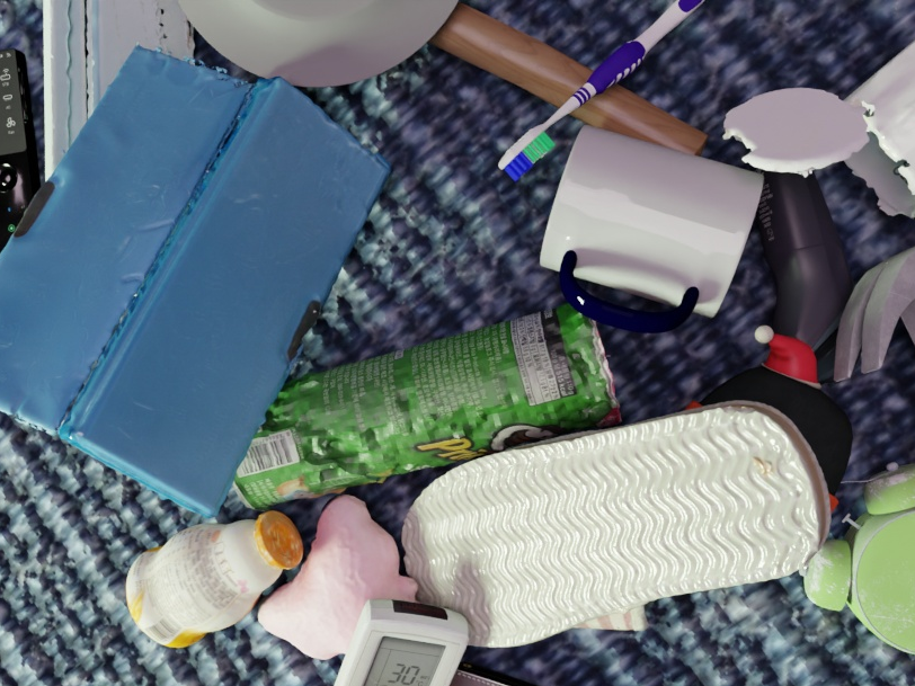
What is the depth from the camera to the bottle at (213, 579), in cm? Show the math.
Edges: (131, 616), (299, 533)
Real size across the line of sight ≈ 11.0 cm
Size in pixels = √((299 - 131)² + (616 - 533)²) = 187 px
Focal length ≈ 1030 px
Depth = focal length · real size / size in pixels = 1030 · 11.0 / 187 = 60.6 cm
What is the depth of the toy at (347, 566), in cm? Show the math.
Edges: (363, 501), (274, 636)
Real size across the line of sight ≈ 9.5 cm
Size in pixels = √((363 - 274)² + (636 - 501)²) = 162 px
Depth = focal length · real size / size in pixels = 1030 · 9.5 / 162 = 60.4 cm
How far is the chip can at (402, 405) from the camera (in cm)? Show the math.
Edges: (236, 469), (613, 376)
Real size across the line of sight ≈ 22.0 cm
Size in pixels = √((613 - 236)² + (469 - 376)²) = 388 px
Depth = focal length · real size / size in pixels = 1030 · 22.0 / 388 = 58.4 cm
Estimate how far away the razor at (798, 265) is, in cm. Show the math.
Edges: (793, 174), (822, 380)
Real size across the line of sight ≈ 11.3 cm
Size in pixels = √((822 - 793)² + (380 - 174)²) = 208 px
Depth = focal length · real size / size in pixels = 1030 · 11.3 / 208 = 56.0 cm
